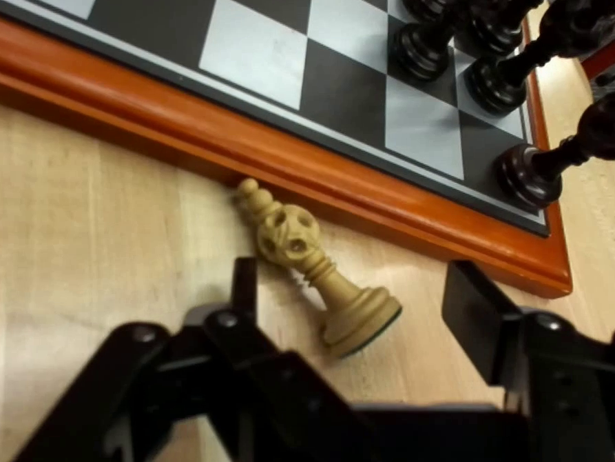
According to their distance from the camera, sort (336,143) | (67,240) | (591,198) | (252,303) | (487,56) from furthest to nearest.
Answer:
1. (591,198)
2. (487,56)
3. (336,143)
4. (67,240)
5. (252,303)

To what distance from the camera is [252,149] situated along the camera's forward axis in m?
0.175

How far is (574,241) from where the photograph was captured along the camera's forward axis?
0.268m

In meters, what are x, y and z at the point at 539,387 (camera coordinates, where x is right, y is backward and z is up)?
(0.042, -0.095, -0.028)

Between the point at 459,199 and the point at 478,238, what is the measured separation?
0.018 m

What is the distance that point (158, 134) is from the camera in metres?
0.164

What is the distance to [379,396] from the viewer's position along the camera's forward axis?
0.181 metres

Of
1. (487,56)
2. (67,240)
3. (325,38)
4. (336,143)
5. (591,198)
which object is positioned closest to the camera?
(67,240)

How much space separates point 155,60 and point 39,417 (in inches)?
4.58

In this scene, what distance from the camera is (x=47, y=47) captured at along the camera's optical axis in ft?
0.498

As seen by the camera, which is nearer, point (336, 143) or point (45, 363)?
point (45, 363)

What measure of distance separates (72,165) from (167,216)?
0.114ft

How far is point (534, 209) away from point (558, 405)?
0.509 feet

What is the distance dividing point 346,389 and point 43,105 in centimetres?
13.7

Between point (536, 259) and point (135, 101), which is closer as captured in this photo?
point (135, 101)

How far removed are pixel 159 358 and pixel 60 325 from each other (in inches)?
2.13

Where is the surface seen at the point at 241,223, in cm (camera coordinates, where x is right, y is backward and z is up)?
(-2.4, -18.3, 0.3)

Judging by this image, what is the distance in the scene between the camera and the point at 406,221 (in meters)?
0.200

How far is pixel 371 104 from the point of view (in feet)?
0.685

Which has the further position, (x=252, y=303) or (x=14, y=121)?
(x=14, y=121)

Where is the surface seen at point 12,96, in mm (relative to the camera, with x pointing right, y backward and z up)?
(-93, -151, 42)

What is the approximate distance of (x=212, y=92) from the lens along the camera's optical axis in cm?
17.4

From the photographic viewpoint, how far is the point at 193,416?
4.52 inches
